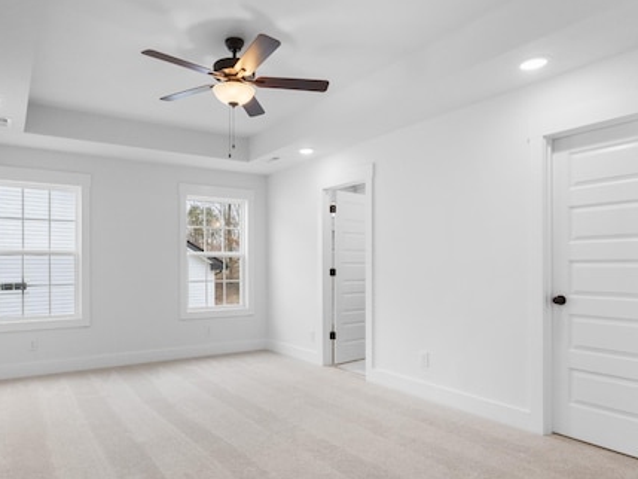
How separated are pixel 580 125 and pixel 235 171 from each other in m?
4.13

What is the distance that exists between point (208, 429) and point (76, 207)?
320 centimetres

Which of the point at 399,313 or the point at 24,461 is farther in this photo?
the point at 399,313

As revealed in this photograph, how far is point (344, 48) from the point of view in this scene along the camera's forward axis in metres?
3.56

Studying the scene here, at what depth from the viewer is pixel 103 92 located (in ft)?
13.8

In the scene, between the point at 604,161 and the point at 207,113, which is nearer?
the point at 604,161

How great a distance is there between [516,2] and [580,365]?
235cm

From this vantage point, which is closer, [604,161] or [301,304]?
[604,161]

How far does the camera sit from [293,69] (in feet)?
12.8

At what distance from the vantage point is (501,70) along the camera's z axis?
3354mm

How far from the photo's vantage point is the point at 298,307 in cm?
611

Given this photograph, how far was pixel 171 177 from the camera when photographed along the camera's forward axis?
5.89 metres

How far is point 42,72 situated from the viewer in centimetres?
372

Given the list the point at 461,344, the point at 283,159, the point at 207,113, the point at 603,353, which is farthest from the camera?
the point at 283,159

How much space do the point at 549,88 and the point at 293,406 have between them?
3.07m

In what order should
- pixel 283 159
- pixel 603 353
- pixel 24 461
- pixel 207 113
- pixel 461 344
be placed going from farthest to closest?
pixel 283 159
pixel 207 113
pixel 461 344
pixel 603 353
pixel 24 461

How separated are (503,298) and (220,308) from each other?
12.1 ft

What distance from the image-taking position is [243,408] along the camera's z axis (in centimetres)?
393

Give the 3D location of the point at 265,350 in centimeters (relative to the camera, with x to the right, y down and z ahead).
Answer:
(-75, 151, 653)

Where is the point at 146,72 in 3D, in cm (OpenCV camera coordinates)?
(-140, -135, 382)

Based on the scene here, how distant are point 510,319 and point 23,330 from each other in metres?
4.67

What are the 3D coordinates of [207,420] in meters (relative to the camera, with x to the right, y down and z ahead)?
(-0.86, 1.39, 3.62)

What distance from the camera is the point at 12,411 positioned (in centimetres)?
369
